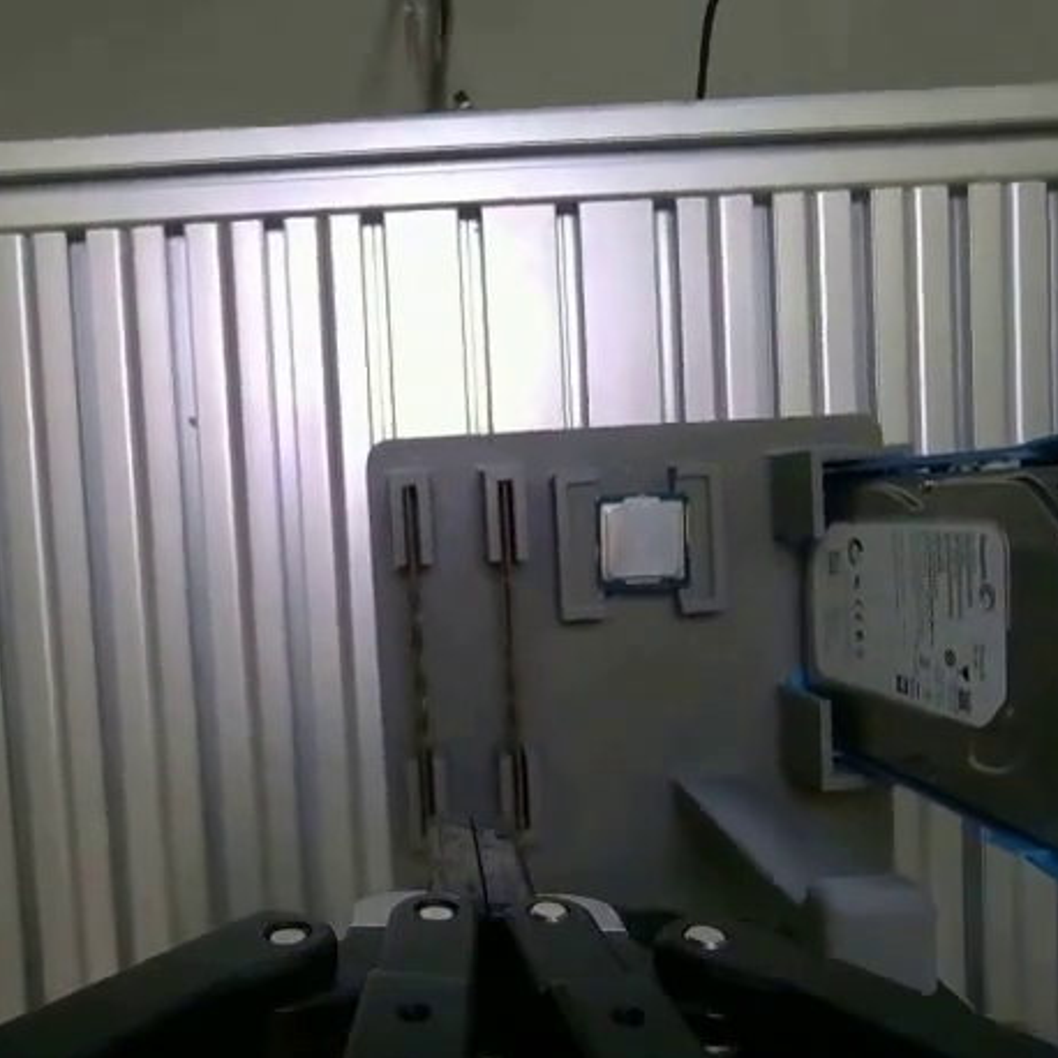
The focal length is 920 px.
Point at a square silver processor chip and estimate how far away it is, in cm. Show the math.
Location: (643, 527)
Edges: (643, 495), (643, 587)
Size in the image = 587 - 495 = 92 px
True size ≈ 3.6 cm
Depth = focal length · true size / size in the image = 920 · 3.6 / 92 = 36.0 cm
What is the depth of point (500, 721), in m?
0.37
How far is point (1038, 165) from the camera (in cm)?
36.4
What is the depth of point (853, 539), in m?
0.32
